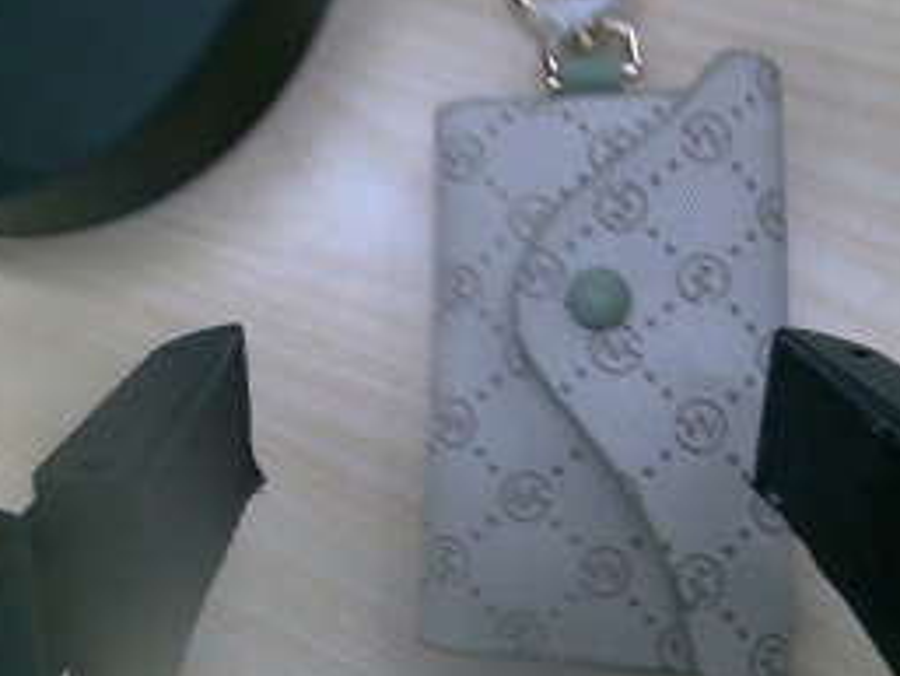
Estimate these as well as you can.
I need the image direction: is the grey patterned key pouch up or down from the round sage snap in this shot?
Down
Which way, right or left, should the grey patterned key pouch be shifted to be centred horizontally in the image?
Left
Looking at the gripper camera image, is the round sage snap narrower than 23 mm? True or false?
True
Which way, right or left, should the round sage snap be shifted to be centred horizontally in the image?
Left
